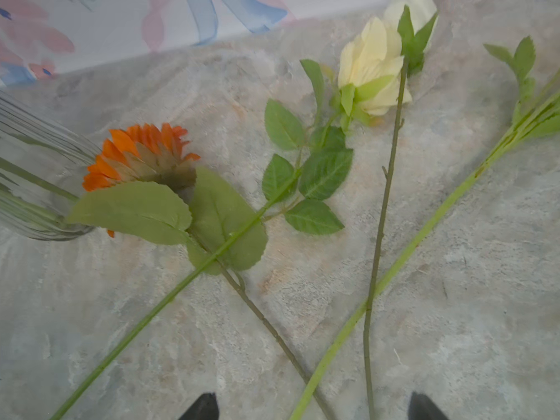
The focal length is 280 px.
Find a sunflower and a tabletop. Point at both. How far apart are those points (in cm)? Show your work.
Sunflower: pixel (142, 151), depth ≈ 23.6 cm
Tabletop: pixel (539, 302), depth ≈ 20.9 cm
Difference in the image plane ≈ 33.4 cm
Depth difference = 23.6 − 20.9 = 2.7 cm
Distance = √(difference in the image plane² + depth difference²) = √(33.4² + 2.7²) = 33.5 cm
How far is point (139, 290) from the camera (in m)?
0.264
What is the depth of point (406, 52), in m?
0.267
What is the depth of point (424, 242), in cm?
23.5
